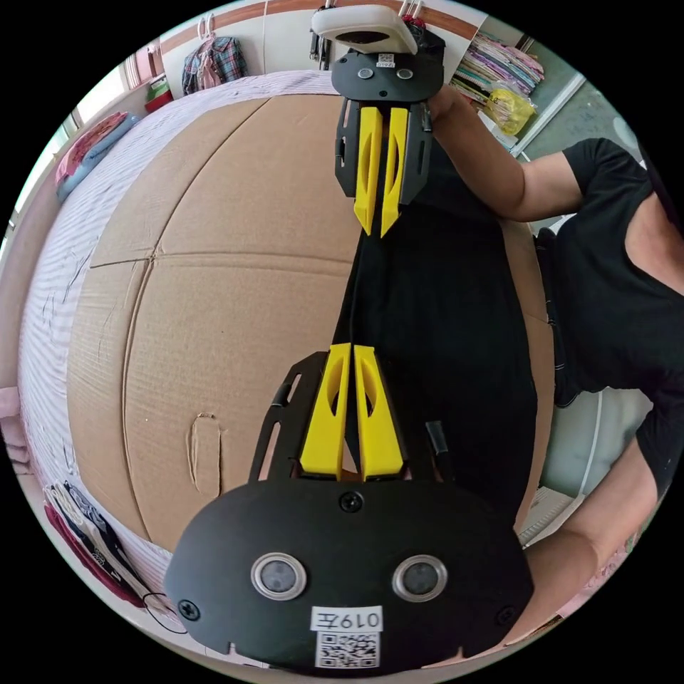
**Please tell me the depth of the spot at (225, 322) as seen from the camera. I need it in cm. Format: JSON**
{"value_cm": 29.8}

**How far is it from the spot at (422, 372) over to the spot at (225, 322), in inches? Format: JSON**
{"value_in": 13.0}

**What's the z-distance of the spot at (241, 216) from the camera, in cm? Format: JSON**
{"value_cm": 32.3}

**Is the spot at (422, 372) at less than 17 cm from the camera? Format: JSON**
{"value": false}

